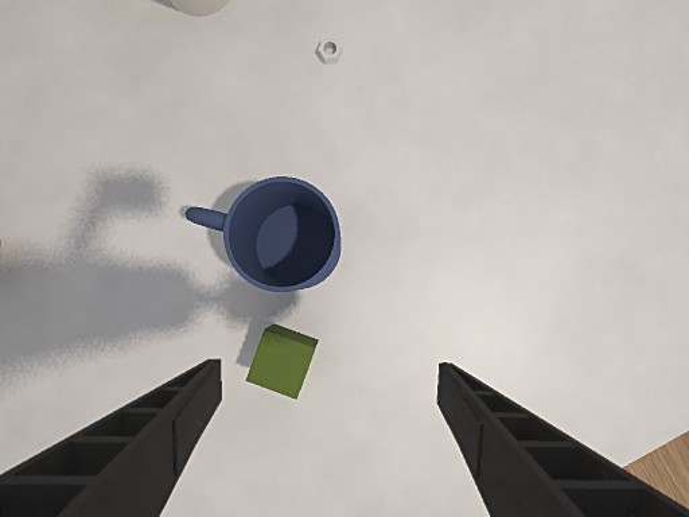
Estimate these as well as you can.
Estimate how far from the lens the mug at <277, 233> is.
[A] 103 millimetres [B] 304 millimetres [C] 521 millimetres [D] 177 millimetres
B
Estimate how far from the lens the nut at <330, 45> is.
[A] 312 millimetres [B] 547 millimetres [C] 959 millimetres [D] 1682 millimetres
A
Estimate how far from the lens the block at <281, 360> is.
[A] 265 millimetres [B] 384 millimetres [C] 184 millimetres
A
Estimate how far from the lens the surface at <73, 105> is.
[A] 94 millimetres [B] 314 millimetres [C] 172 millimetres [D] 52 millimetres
B
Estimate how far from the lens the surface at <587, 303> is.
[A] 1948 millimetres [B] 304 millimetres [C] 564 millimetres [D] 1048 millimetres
B
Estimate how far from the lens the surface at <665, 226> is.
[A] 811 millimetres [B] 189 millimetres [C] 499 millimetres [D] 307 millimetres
D
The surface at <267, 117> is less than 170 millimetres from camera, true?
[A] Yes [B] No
B
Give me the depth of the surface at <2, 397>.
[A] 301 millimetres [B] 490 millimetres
A
